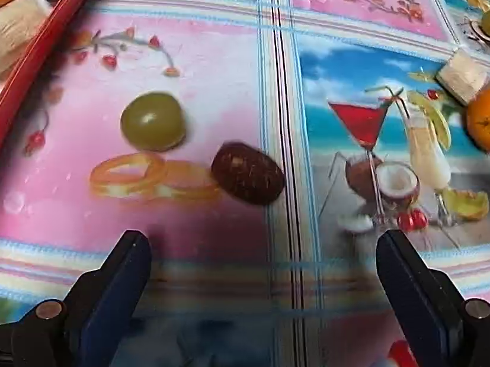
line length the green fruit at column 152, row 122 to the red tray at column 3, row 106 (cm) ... 6
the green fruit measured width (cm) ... 3
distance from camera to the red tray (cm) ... 11
